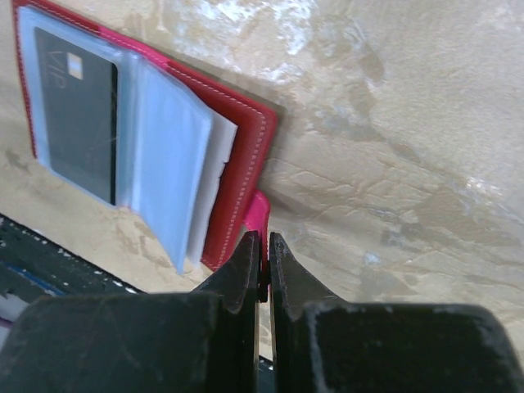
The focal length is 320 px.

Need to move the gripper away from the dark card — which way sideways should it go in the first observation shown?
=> Right.
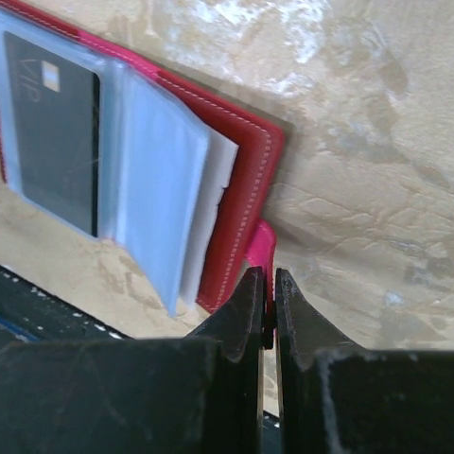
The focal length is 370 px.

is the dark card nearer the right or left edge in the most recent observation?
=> Left.
